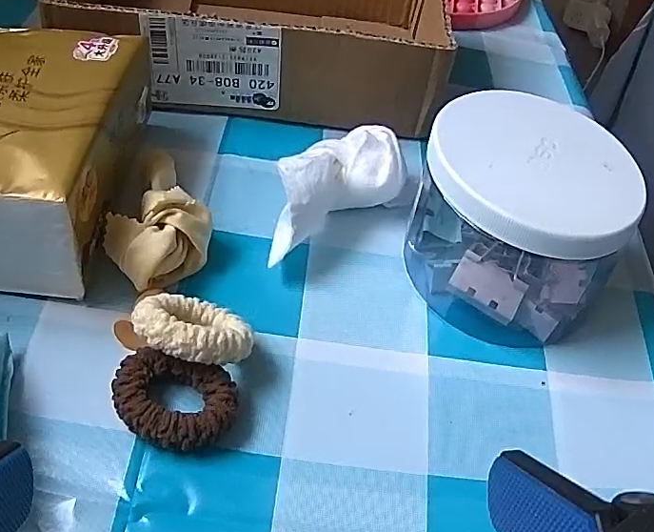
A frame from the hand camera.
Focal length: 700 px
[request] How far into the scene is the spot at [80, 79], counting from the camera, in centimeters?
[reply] 30.4 centimeters
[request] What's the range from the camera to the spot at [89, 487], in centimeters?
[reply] 23.7 centimeters
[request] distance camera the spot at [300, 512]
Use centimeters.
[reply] 24.2 centimeters
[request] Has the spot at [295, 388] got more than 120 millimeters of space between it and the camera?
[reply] yes
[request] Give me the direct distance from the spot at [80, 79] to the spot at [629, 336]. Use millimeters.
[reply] 285 millimeters
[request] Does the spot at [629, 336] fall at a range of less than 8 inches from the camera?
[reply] no
